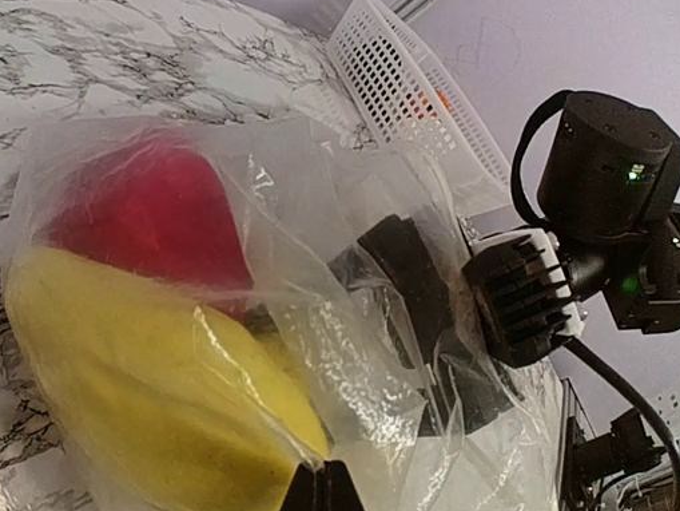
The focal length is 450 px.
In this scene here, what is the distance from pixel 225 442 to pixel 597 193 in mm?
186

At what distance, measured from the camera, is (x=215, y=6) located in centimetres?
42.0

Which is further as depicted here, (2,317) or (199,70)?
(199,70)

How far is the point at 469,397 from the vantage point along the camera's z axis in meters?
0.175

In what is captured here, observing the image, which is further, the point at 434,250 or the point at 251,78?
the point at 251,78

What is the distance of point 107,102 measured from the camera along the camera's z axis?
0.780 ft

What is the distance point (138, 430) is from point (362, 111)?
20.12 inches

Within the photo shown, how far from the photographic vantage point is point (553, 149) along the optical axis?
202mm

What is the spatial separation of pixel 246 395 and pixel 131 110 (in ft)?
0.716

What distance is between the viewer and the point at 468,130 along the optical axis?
69.0 cm

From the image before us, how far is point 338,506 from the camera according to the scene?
73 millimetres

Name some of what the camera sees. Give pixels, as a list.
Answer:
- zip-top bag [323, 194]

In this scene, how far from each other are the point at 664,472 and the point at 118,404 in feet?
3.179

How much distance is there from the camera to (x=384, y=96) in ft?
1.729

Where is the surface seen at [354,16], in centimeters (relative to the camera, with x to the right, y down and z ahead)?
(2.3, -32.0, 54.9)

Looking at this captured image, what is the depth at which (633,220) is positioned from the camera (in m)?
0.198

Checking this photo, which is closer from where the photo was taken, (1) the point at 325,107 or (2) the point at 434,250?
(2) the point at 434,250

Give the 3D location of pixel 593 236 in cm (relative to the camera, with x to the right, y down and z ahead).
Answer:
(12.7, -0.9, 20.2)
